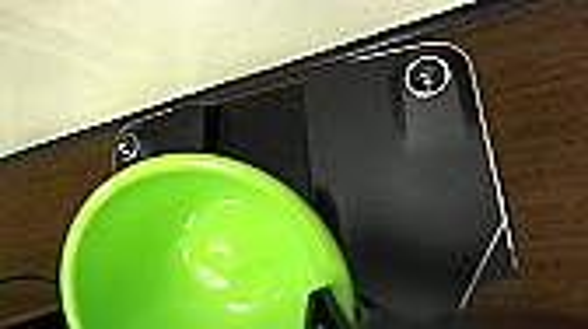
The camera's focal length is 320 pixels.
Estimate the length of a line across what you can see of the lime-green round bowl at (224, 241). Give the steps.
Real size ~ 12.4 cm
Edge pixels: (68, 241), (330, 241)
Size in pixels = 330 - 68 = 262 px
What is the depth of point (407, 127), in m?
0.417
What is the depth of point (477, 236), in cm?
36.3
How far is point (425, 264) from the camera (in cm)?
38.1
